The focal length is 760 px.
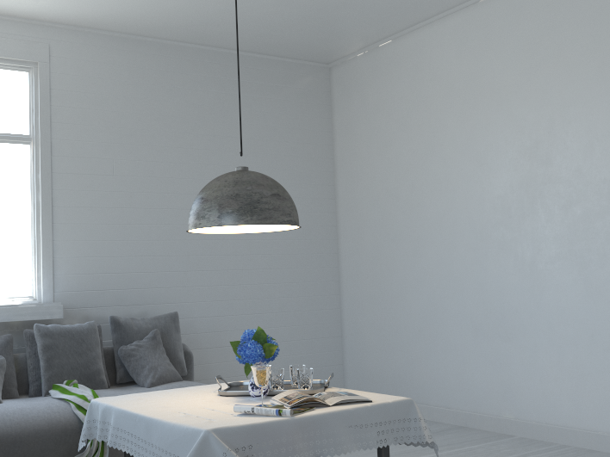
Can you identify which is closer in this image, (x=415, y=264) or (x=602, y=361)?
(x=602, y=361)

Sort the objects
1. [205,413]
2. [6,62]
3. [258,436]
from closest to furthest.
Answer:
[258,436]
[205,413]
[6,62]

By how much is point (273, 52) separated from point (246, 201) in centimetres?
443

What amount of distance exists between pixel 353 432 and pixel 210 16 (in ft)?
14.5

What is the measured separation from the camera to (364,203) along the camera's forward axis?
7870 mm

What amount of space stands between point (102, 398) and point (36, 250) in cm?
270

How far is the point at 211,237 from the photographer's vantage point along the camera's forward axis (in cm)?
741

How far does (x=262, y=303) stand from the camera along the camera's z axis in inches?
302

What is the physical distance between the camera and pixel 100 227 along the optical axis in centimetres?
680

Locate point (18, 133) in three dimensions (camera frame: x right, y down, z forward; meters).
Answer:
(-2.47, -0.82, 6.53)

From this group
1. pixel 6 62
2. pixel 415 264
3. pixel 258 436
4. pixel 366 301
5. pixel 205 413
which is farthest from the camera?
pixel 366 301

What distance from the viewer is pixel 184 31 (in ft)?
23.2

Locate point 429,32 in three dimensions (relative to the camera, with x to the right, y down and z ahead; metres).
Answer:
(1.15, -1.82, 7.08)

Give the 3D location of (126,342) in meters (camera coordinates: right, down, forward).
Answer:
(-1.49, 0.95, 6.33)

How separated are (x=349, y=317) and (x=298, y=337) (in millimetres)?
599

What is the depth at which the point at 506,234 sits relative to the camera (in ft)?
20.7

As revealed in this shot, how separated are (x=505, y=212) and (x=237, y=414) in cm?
359

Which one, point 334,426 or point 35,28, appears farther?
point 35,28

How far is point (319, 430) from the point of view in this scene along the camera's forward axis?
11.0ft

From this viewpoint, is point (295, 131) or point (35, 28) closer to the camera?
point (35, 28)

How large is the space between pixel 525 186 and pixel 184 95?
3.31m

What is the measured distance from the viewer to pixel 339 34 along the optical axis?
738cm

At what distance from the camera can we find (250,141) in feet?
25.4
